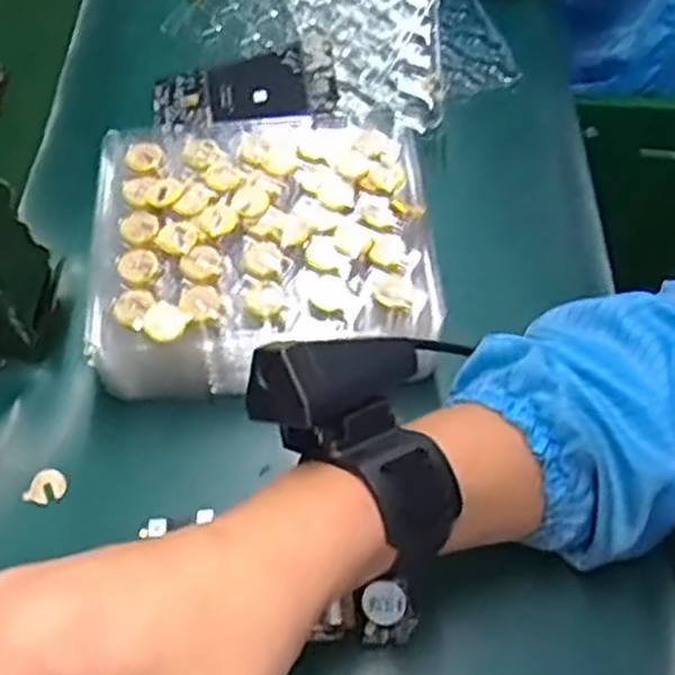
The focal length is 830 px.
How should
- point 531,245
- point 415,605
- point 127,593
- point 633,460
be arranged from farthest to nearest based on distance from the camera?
point 531,245 > point 415,605 > point 633,460 > point 127,593

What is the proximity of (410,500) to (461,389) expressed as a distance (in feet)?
0.31

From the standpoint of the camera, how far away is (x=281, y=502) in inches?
11.45

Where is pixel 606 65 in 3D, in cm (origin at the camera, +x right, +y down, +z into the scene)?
(25.1, -25.3, 76.9)

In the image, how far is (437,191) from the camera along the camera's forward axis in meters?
0.54

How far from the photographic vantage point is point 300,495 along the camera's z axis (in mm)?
294

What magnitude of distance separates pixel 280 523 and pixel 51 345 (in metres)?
0.22

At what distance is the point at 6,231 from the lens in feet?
1.28

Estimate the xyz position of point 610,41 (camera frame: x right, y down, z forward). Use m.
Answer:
(0.250, -0.272, 0.758)

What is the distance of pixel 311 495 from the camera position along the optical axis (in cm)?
29.4

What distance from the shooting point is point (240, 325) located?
0.40m

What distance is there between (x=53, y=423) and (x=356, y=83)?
0.981ft

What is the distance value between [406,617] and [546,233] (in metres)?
0.26

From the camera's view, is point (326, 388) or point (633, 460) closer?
point (326, 388)

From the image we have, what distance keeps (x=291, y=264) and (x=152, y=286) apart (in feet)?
0.23

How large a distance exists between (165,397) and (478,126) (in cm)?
28.0

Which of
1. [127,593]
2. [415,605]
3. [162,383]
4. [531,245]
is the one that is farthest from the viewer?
[531,245]

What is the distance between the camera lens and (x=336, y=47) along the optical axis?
0.57 metres

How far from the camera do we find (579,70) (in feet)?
2.57

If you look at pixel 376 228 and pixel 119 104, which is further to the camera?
pixel 119 104

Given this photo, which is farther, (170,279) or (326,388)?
(170,279)

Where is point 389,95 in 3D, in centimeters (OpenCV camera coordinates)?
(3.5, -16.3, 55.4)

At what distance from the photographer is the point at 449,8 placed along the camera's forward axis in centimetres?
61.9
